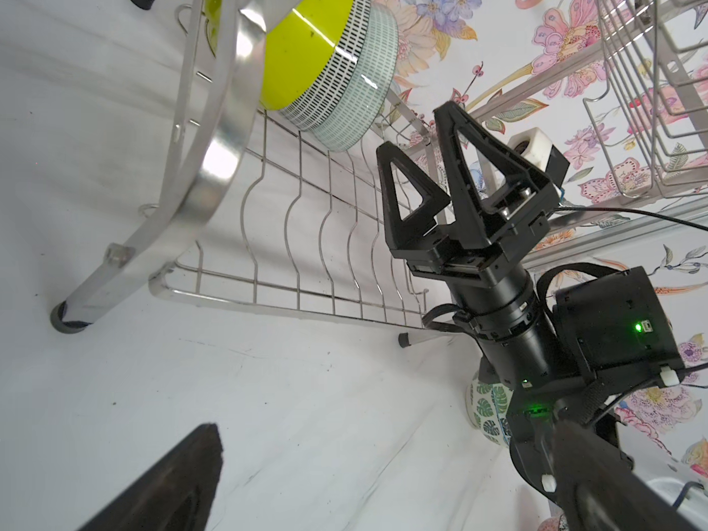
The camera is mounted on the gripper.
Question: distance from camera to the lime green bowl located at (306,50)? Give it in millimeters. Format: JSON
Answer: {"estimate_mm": 204}

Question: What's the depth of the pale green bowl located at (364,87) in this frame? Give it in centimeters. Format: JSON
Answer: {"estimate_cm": 22.9}

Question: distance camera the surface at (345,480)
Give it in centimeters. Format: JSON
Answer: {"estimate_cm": 29.7}

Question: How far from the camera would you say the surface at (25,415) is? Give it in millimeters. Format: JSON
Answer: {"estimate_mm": 174}

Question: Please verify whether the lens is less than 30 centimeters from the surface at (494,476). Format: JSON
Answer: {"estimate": false}

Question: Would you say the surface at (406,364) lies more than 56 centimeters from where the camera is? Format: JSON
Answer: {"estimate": false}

